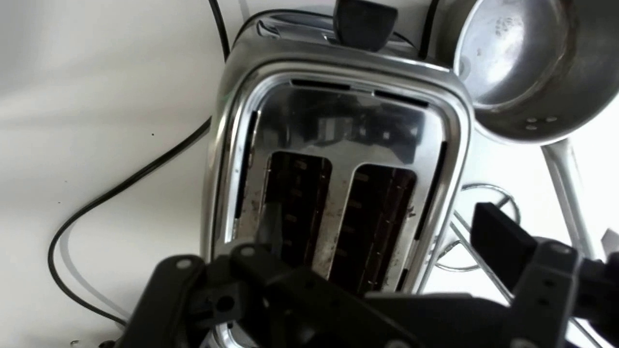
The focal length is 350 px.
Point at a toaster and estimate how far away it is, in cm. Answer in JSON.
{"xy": [340, 136], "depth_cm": 19.1}
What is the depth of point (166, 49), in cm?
33.3
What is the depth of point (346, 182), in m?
0.202
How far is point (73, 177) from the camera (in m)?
0.380
